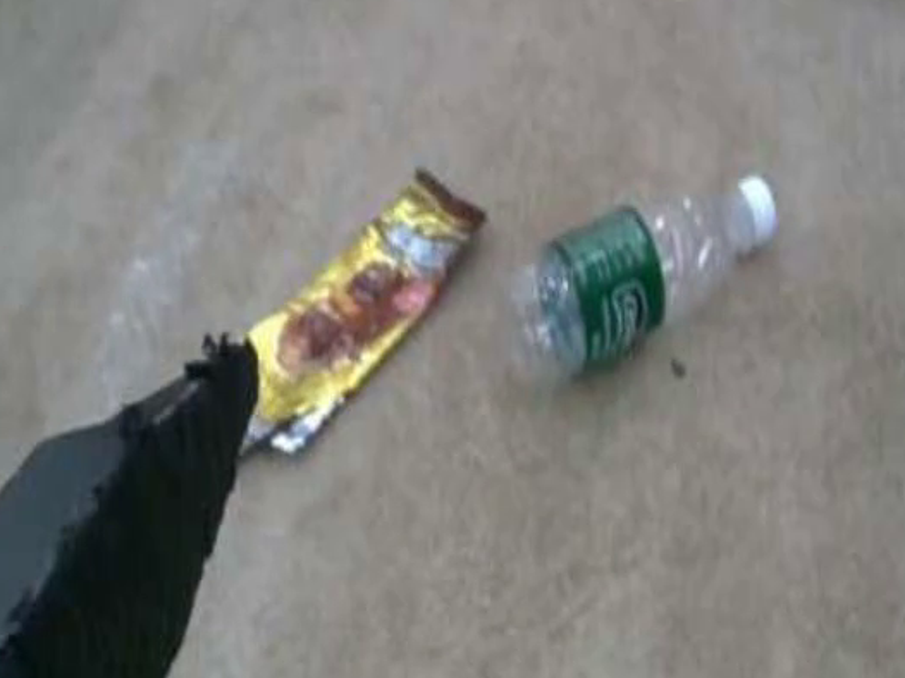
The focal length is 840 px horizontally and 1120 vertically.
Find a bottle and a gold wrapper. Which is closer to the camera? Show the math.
Bottle: at (632, 272), depth ~ 46.5 cm
Gold wrapper: at (322, 345), depth ~ 53.1 cm
Compare the depths: 46.5 < 53.1
Closer to the camera: bottle
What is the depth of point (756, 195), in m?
0.512
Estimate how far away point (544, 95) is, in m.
0.644
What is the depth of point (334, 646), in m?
0.439
